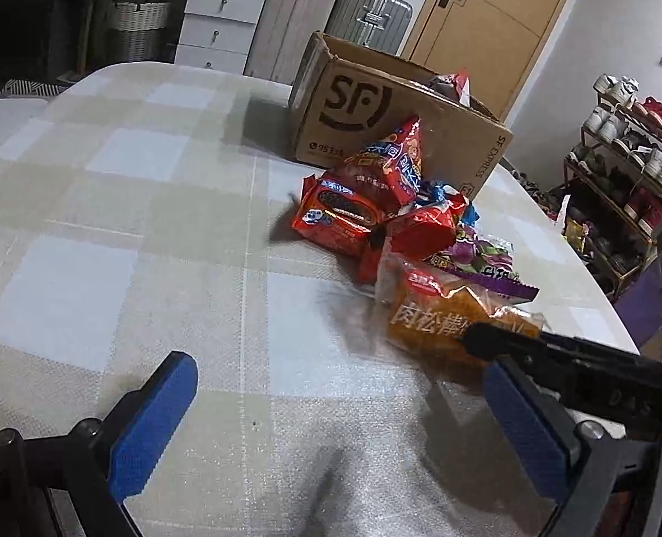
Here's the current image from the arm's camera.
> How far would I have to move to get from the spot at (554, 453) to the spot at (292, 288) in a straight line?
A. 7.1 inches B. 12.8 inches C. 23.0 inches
A
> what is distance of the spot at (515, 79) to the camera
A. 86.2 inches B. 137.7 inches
A
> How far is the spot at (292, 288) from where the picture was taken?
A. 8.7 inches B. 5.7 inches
A
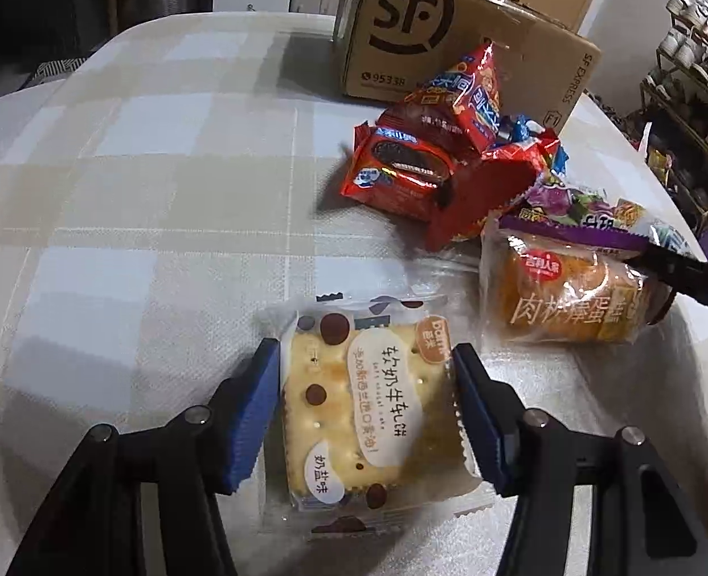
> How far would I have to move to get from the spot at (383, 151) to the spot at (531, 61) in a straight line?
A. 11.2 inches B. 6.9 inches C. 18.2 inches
B
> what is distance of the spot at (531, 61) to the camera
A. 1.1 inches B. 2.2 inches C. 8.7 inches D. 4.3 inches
C
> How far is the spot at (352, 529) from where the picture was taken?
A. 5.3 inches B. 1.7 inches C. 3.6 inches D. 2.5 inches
C
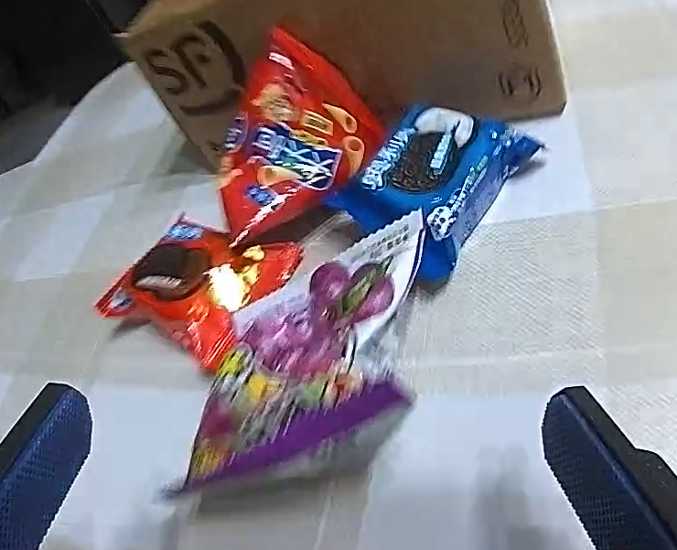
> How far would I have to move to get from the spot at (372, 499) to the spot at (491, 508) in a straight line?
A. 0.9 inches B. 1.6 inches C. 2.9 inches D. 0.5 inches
B
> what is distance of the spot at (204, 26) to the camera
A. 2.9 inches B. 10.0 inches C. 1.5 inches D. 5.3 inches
B
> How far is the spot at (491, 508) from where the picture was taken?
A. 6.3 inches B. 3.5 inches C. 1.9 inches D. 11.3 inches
A
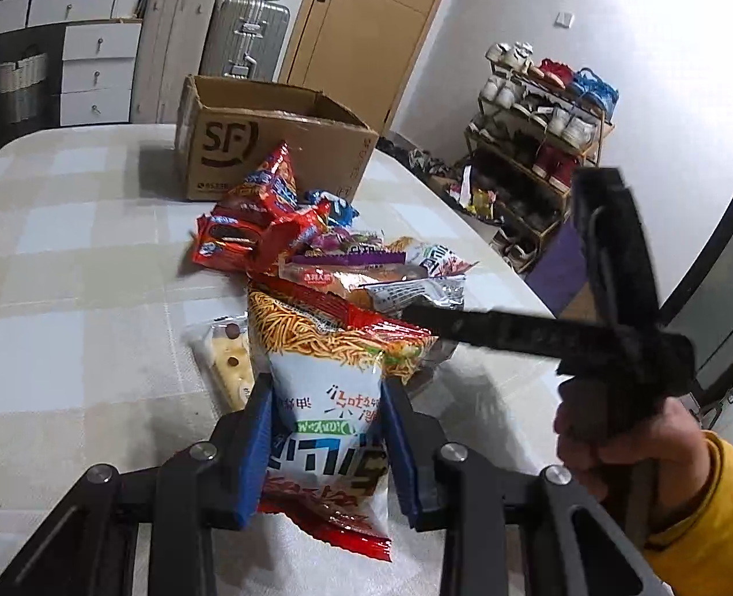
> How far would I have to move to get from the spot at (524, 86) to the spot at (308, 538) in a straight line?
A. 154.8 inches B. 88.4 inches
B
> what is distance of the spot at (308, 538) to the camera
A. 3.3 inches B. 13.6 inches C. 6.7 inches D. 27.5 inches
C
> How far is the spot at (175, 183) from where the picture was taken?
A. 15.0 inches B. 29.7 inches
A
